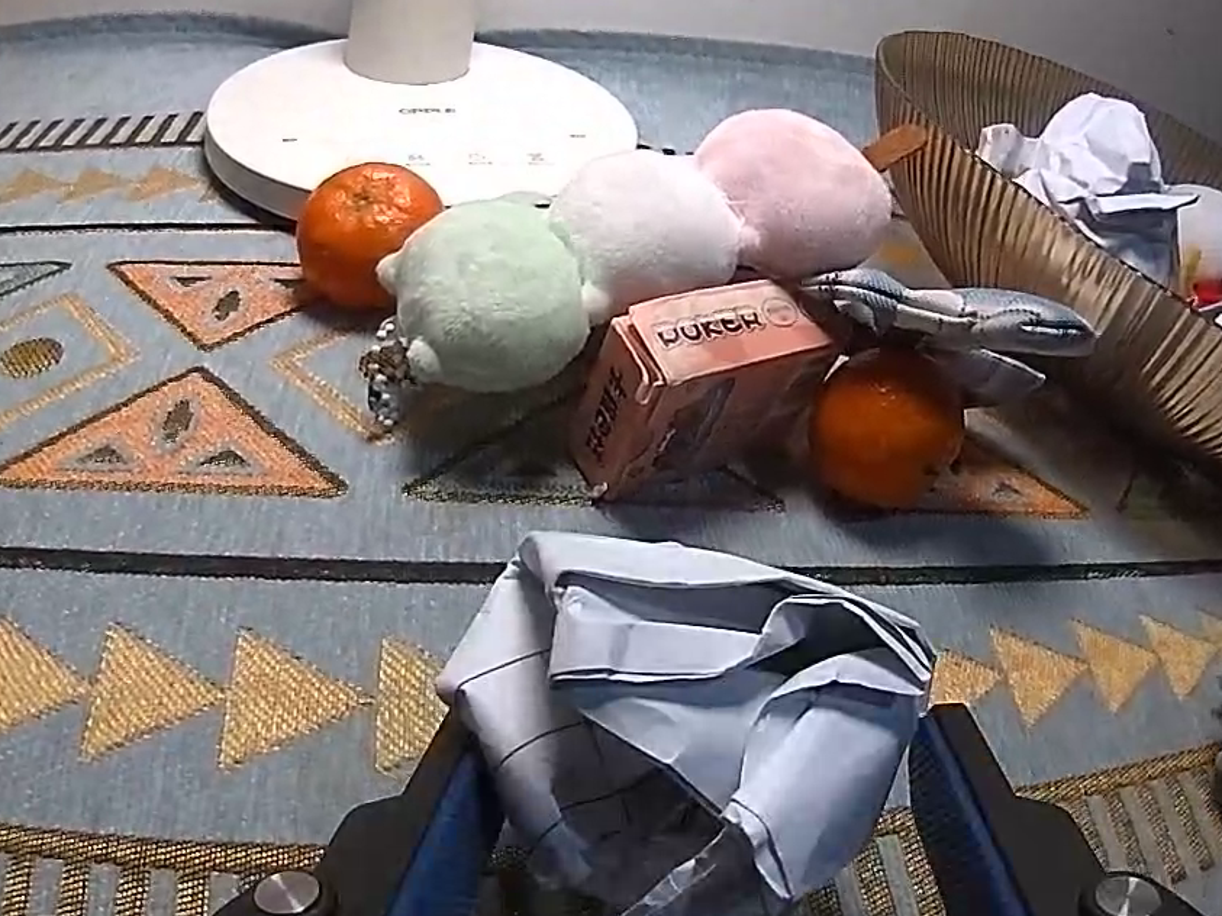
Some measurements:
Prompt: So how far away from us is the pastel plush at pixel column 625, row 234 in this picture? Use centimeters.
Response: about 18.5 centimeters

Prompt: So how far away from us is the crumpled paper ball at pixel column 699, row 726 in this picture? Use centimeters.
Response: about 9.5 centimeters

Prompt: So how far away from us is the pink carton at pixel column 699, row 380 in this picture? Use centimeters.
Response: about 17.6 centimeters

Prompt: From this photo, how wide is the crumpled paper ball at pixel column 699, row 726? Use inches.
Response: about 2.1 inches

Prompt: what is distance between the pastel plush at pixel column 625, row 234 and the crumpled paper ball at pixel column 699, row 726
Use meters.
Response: about 0.123 meters

